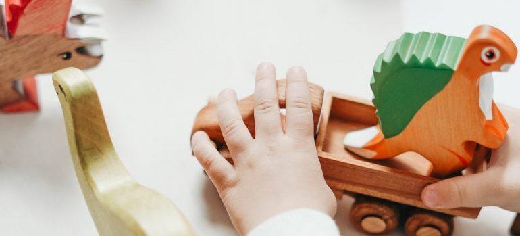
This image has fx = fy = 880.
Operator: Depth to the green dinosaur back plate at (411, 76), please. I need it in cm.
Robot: 49.8 cm
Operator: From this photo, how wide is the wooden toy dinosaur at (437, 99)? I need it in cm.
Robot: 10.7 cm
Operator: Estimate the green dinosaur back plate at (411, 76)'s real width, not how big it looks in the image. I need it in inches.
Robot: 1.5 in
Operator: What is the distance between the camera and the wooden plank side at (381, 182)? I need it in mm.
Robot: 545 mm
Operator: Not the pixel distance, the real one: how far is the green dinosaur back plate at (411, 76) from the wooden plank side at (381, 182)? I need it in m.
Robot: 0.080 m
